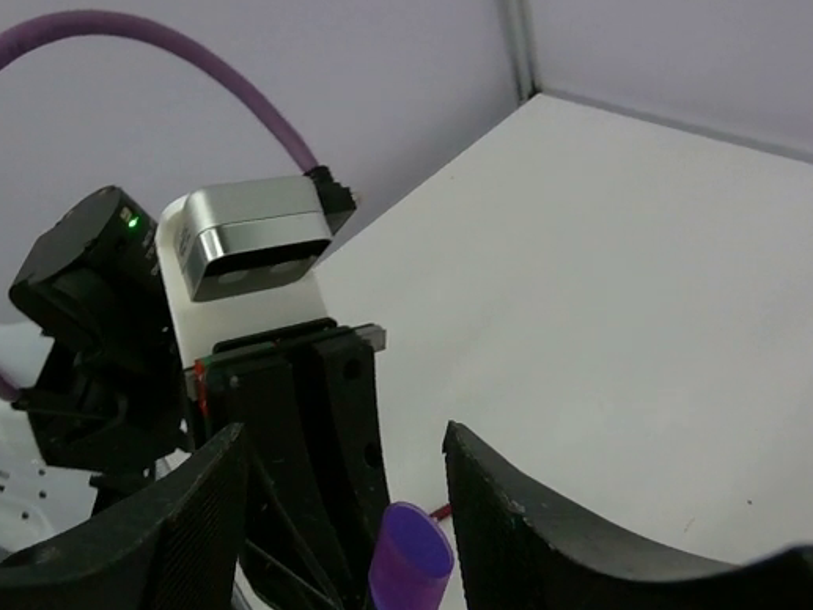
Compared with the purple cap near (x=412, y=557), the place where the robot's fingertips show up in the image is higher.
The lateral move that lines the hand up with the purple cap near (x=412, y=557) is 2 centimeters to the right.
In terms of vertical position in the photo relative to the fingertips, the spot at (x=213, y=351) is further up.
